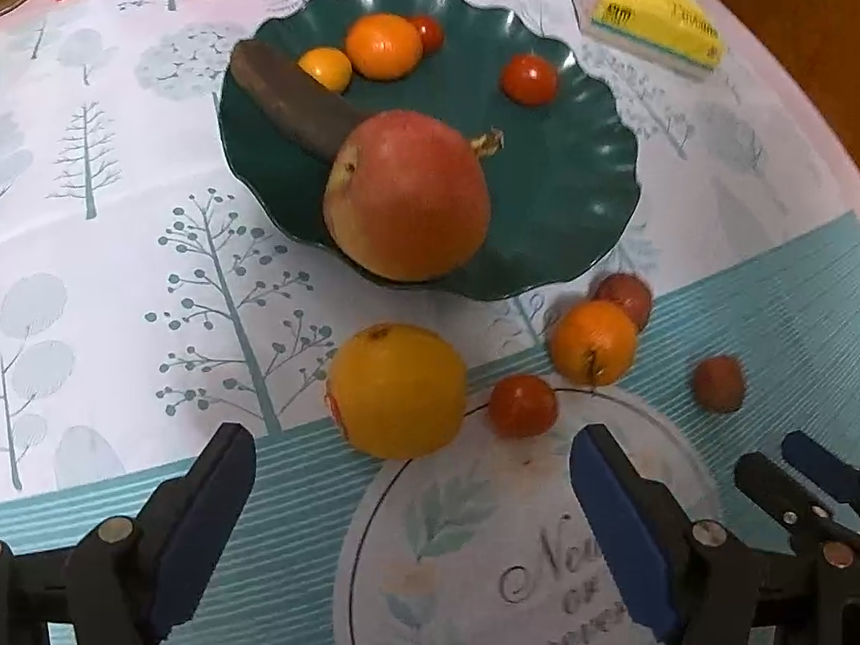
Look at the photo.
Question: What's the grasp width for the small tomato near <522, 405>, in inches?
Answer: approx. 1.2 inches

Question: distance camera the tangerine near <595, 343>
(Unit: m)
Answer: approx. 0.199 meters

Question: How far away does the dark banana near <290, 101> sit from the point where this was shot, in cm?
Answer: approx. 22.1 centimeters

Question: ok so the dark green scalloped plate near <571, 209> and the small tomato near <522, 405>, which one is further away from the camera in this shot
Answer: the dark green scalloped plate

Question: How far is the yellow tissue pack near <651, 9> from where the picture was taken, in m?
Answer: approx. 0.324 meters

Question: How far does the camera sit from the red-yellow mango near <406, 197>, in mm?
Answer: approx. 171 millimeters

